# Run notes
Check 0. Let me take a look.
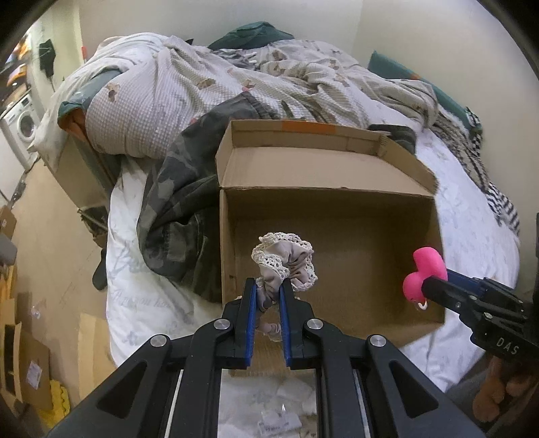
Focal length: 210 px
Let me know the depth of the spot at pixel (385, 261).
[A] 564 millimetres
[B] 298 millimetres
B

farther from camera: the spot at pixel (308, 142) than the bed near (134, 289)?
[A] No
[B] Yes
B

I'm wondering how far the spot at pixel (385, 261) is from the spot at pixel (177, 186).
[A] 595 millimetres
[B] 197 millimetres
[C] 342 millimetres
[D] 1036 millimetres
C

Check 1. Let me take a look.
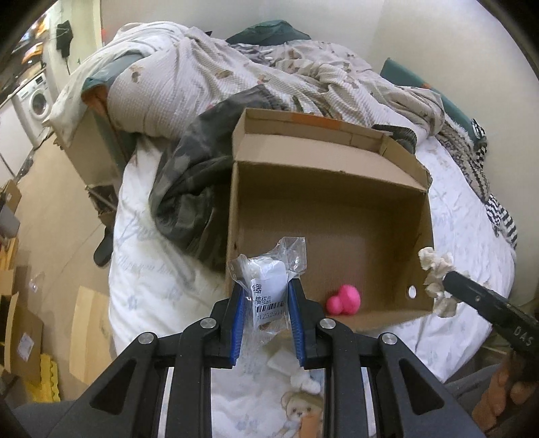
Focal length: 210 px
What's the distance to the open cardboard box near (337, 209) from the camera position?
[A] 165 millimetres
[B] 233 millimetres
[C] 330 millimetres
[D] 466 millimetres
C

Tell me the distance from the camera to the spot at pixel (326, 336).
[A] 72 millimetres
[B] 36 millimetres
A

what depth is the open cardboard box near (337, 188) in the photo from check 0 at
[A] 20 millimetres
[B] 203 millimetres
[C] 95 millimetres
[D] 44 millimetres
B

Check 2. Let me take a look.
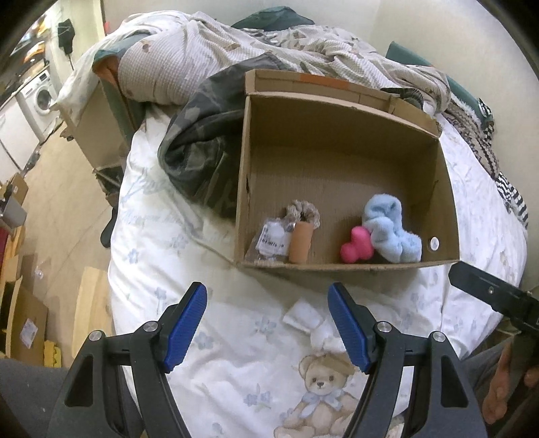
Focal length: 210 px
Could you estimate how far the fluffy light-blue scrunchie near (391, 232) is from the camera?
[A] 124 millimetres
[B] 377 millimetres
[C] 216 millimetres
C

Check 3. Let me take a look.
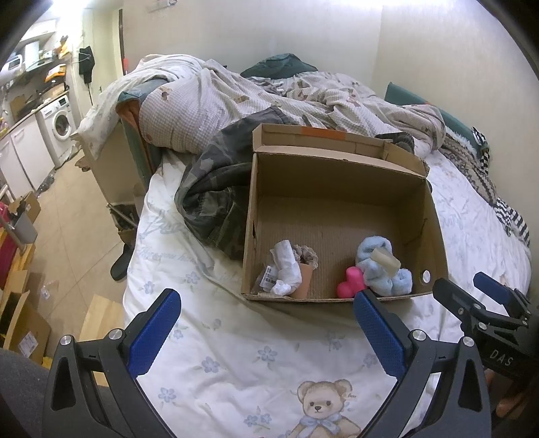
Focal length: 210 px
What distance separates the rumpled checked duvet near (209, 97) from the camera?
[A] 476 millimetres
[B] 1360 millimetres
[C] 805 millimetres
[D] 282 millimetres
A

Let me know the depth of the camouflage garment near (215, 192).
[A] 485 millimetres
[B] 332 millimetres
B

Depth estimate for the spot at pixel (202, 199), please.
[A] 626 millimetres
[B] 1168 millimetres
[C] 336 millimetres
C

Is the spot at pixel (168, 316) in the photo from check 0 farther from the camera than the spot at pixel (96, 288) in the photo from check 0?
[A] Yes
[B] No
B

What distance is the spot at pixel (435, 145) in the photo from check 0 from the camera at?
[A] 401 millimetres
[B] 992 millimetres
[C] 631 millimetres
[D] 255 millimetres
C

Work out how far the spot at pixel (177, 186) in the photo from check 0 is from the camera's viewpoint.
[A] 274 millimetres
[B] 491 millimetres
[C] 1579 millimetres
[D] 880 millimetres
A

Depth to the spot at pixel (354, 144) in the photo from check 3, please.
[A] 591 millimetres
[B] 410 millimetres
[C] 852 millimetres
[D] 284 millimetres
B

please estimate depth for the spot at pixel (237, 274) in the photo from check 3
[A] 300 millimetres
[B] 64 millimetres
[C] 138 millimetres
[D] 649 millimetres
A

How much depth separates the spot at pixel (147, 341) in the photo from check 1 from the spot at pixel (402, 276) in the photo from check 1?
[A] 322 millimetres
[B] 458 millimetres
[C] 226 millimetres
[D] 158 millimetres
C

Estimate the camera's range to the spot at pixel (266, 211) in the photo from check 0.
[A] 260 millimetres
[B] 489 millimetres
A

